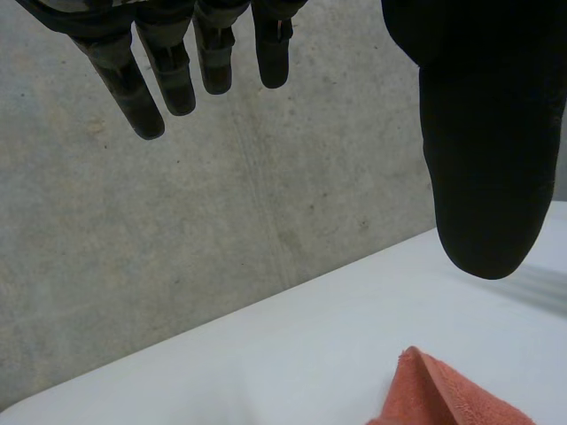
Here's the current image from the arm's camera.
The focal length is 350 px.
Q1. What's the range from the camera to the point at 125,128, in cm?
A1. Around 61.1 centimeters.

Q2. From the point at 361,363, how far is the point at 125,128, in cm?
A2. Around 54.0 centimeters.

Q3. Say the depth of the point at 361,363. [cm]
A3. Around 45.2 centimeters.

Q4. Is the point at 71,331 or is the point at 348,349 the farther one from the camera?
A4. The point at 71,331.

Q5. Please report the distance between the lens and the point at 387,60. [cm]
A5. Around 77.4 centimeters.

Q6. Which has the larger distance to the camera, the point at 360,164 or the point at 89,384?
A6. The point at 360,164.

Q7. Calculate the distance from the point at 387,60 to the point at 89,384. [cm]
A7. Around 86.8 centimeters.

